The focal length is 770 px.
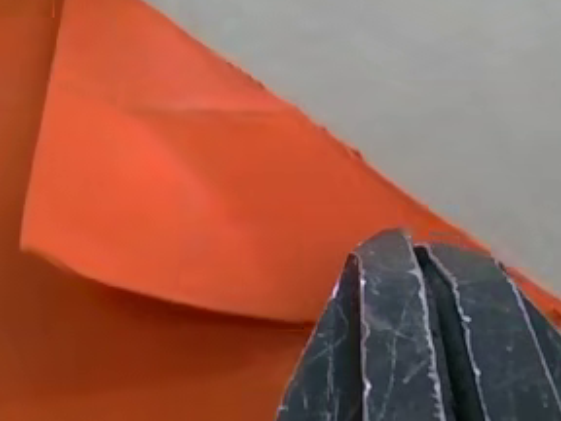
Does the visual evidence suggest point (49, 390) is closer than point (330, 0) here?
Yes

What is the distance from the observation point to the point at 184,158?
114 millimetres

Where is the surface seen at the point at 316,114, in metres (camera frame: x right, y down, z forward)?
(0.006, -0.015, 0.120)

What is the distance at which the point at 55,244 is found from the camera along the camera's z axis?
10.2 centimetres

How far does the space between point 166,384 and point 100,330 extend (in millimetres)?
11

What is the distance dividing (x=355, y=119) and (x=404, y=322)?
55mm

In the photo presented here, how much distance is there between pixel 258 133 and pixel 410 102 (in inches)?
0.98

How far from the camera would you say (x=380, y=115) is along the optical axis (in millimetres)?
120

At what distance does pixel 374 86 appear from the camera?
0.402 feet

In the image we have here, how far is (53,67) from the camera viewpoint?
124mm

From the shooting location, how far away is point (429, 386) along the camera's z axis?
64mm

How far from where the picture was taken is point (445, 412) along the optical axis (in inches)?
2.46

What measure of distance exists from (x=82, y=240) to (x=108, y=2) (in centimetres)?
5.0

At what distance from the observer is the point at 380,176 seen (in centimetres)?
11.5

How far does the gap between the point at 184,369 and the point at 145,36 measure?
0.059m

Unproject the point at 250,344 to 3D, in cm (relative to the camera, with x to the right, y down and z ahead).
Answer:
(-0.4, 1.7, 9.9)

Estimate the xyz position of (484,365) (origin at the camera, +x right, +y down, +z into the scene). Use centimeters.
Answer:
(1.8, 1.3, 6.6)

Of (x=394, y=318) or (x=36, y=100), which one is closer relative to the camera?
(x=394, y=318)

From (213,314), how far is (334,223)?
0.022m

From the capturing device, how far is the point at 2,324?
10.0cm

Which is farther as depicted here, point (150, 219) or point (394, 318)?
point (150, 219)
